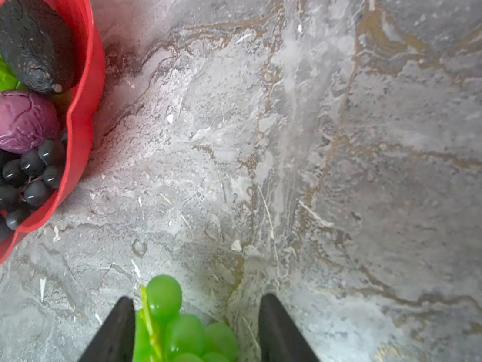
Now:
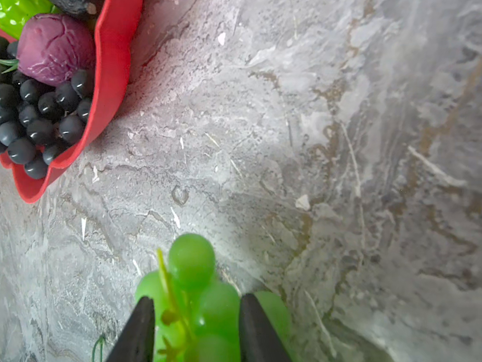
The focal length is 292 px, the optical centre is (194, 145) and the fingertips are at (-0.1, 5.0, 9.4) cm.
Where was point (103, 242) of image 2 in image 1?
[64, 300]
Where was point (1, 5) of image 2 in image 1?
out of view
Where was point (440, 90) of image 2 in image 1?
[313, 163]
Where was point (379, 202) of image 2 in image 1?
[285, 241]
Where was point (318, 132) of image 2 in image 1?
[243, 191]
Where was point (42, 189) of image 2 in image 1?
[7, 253]
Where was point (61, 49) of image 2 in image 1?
[28, 122]
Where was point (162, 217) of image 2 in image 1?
[124, 269]
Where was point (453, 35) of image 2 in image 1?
[316, 128]
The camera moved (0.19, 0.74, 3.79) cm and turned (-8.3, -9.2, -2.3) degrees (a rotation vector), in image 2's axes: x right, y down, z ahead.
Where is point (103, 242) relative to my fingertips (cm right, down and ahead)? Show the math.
Match in image 1: (64, 300)
Lens distortion: small
With the camera's turn undone = (64, 300) rotated by (8.3, 9.2, 2.3) degrees = (118, 239)
Shift in x = 118 - 103 = 15 px
Pixels from centre = 118 - 194 = -76 px
Depth = (focal length · move right - pixels from centre · move ahead) / shift = (292 · 0.19 - (-76) · 3.79) / 15 = (55.48 - (-288.04)) / 15 = 343.52 / 15 = 22.9 cm
Right of the camera ≈ -7.1 cm
Down from the camera ≈ 7.1 cm
From the fingertips = (right, down, depth) - fingertips = (-7.1, 7.1, 22.9) - (-0.1, 5.0, 9.4) = (-7.0, 2.1, 13.5) cm
If I closed now, would that point be between the fingertips? no
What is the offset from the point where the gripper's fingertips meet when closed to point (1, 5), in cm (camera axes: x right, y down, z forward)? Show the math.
Match in image 1: out of view, so can't triangulate
Depth by eye ≈ 22.8 cm
Right of the camera ≈ -15.0 cm
Down from the camera ≈ -10.2 cm
From the fingertips = (right, down, depth) - fingertips = (-15.0, -10.2, 22.8) - (-0.1, 5.0, 9.4) = (-14.9, -15.2, 13.4) cm
If I closed now, would that point be between the fingertips? no
